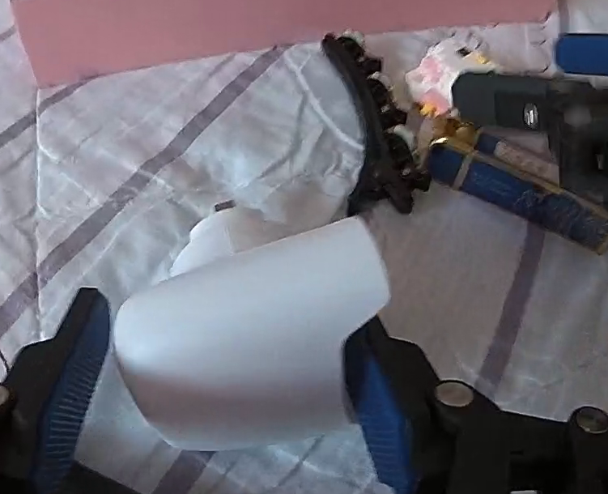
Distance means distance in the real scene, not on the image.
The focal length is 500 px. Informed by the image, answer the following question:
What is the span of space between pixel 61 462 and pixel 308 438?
56 mm

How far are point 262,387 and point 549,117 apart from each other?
0.103m

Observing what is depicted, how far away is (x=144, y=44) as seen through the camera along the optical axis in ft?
0.602

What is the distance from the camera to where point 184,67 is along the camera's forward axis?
192 millimetres

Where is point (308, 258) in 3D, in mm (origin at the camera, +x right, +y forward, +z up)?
(1, 97, -2)

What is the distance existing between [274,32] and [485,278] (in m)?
0.134

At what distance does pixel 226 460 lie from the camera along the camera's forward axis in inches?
4.45

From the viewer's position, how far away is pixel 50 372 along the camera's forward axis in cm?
8.0

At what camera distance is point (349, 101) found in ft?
0.622

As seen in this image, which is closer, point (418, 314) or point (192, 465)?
point (192, 465)

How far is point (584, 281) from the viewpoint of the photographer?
0.498 feet

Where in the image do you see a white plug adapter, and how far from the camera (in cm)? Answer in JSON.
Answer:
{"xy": [252, 349], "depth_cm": 9.0}

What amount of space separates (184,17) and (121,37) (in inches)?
1.07

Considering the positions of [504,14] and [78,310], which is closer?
[78,310]

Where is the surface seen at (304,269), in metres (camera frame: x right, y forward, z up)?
(0.000, 0.095, -0.004)

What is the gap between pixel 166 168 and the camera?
0.161 metres

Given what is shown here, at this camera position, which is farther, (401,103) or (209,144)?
(401,103)

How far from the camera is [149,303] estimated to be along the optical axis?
0.095 m
